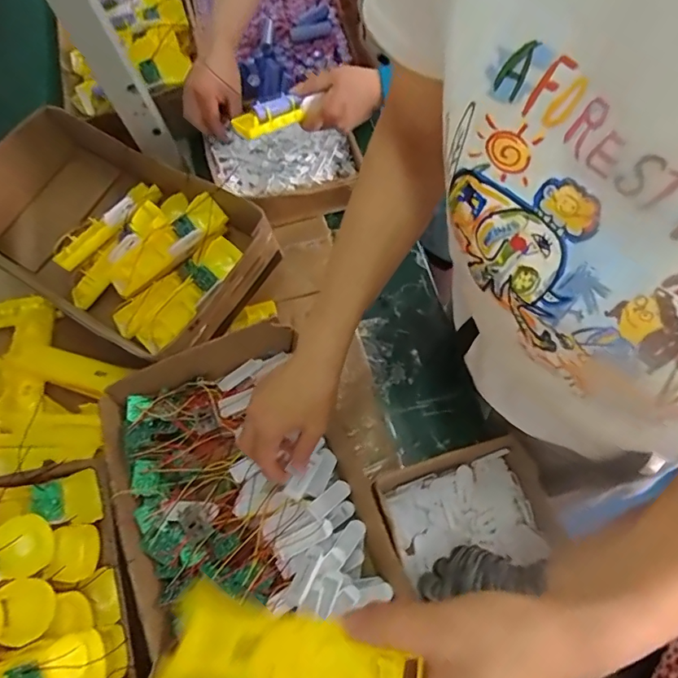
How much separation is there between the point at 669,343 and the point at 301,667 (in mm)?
254

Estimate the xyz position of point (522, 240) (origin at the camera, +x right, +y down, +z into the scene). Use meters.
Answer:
(0.099, -0.052, 0.257)

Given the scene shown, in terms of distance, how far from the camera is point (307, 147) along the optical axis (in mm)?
688

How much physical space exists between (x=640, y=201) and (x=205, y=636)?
339 mm

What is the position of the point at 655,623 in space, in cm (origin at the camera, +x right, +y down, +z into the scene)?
(15.6, 14.0, 21.9)

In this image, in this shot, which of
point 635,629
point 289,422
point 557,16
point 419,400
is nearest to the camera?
point 557,16

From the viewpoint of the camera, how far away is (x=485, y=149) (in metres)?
0.249

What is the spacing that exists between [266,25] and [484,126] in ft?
2.191

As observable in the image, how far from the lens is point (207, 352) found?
0.558 meters

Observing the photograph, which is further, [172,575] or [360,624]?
[172,575]

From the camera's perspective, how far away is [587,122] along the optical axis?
0.204 meters

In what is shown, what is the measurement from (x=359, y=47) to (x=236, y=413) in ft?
1.848

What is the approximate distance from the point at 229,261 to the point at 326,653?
17.57 inches

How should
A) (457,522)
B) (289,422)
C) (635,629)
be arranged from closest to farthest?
(635,629)
(289,422)
(457,522)

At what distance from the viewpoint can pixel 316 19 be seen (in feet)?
2.556

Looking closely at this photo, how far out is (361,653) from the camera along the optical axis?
25.8cm

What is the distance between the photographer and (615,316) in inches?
8.62

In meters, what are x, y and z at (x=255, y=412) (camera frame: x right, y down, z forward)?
(-0.076, 0.069, 0.447)

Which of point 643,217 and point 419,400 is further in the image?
point 419,400

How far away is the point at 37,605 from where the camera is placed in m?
0.418

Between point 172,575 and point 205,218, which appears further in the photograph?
point 205,218

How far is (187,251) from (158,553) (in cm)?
35.2

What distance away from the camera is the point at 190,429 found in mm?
546
